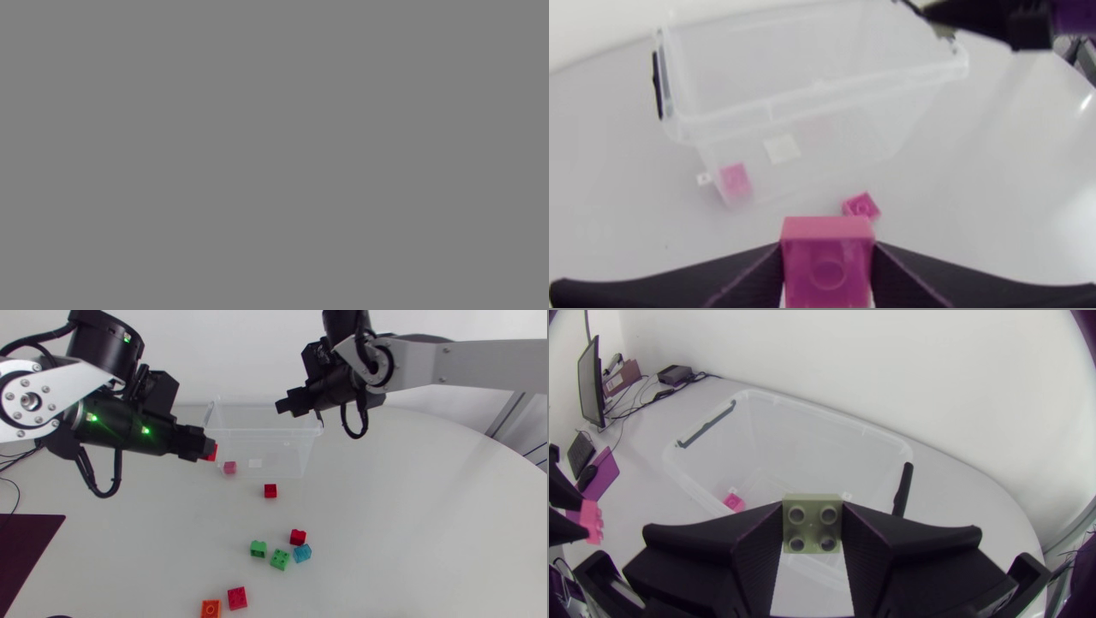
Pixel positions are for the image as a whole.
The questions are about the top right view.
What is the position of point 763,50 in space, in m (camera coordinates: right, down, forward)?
(-0.072, -0.127, 0.369)

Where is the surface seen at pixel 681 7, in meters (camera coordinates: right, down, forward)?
(-0.279, -0.292, 0.542)

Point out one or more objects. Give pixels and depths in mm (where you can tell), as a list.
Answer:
- pink brick (732, 182): 299 mm
- clear container (811, 69)
- red brick (827, 262): 99 mm

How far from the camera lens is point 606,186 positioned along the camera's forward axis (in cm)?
34.4

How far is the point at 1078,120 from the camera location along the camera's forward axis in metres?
0.556

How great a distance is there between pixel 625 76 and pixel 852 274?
0.545 m

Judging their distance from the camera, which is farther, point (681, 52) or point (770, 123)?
point (681, 52)

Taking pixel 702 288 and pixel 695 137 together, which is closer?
pixel 702 288

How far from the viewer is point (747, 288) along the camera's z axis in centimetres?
6.6

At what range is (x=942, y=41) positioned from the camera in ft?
1.012

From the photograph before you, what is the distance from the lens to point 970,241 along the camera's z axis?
0.357m

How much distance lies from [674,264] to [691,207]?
0.071 metres

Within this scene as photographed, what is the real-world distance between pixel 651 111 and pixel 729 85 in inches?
5.96

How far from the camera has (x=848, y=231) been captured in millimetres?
102

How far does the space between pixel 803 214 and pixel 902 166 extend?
0.150 m

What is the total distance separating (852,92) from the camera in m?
0.236

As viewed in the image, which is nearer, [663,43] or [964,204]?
[663,43]

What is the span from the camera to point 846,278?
0.327 feet
